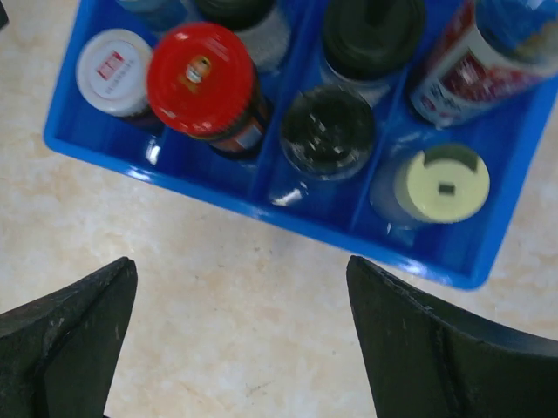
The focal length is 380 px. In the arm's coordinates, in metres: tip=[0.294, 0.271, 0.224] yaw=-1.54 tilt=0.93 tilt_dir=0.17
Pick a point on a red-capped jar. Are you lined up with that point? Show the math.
Red-capped jar: at (206, 97)
Spot straight below the gripper: (284, 244)
Error right in the picture ≈ -0.033 m
Error up in the picture ≈ 0.089 m
Picture right, in the arm's axes = (cos(yaw), sin(yaw)) = (cos(-1.54), sin(-1.54)) = (0.031, -1.000)
Picture up, in the arm's axes = (-sin(yaw), cos(yaw)) = (1.000, 0.031)
Move = error right × picture right + error up × picture up = -0.033 × (0.031, -1.000) + 0.089 × (1.000, 0.031) = (0.088, 0.036) m
New position = tip + move = (0.294, 0.271) + (0.088, 0.036) = (0.382, 0.307) m
Length of the move = √(0.088² + 0.036²) = 0.095 m
Lined up (within 0.02 m)? 0.095 ≥ 0.02, so no
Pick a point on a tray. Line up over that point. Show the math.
Tray: at (447, 252)
Spot straight below the gripper: (284, 244)
Error right in the picture ≈ 0.128 m
Error up in the picture ≈ -0.003 m
Picture right, in the arm's axes = (cos(yaw), sin(yaw)) = (cos(-1.54), sin(-1.54)) = (0.031, -1.000)
Picture up, in the arm's axes = (-sin(yaw), cos(yaw)) = (1.000, 0.031)
Move = error right × picture right + error up × picture up = 0.128 × (0.031, -1.000) + (-0.003) × (1.000, 0.031) = (0.001, -0.128) m
New position = tip + move = (0.294, 0.271) + (0.001, -0.128) = (0.295, 0.143) m
Length of the move = √(0.001² + (-0.128)²) = 0.128 m
Lined up before moving (within 0.02 m)? 0.128 ≥ 0.02, so no
